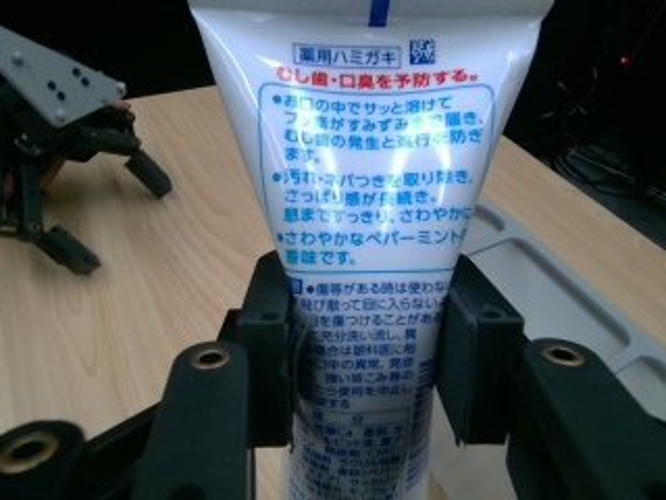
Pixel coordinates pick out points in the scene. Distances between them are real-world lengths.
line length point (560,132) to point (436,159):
196.4 centimetres
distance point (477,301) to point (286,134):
4.3 centimetres
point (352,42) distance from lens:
7.1 centimetres
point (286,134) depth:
7.4 centimetres
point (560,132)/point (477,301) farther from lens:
point (560,132)
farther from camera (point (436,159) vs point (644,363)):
point (644,363)
